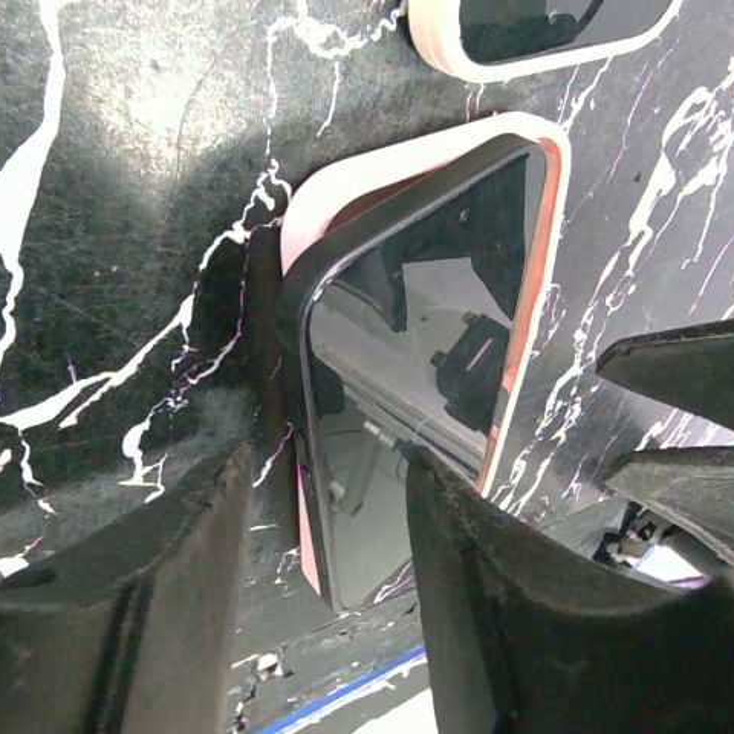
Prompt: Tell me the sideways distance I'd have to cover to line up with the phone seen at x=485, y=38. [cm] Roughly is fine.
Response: Right by 3 centimeters

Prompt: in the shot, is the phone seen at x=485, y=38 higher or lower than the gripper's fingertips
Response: Higher

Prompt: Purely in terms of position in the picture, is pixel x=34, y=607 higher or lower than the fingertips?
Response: Lower

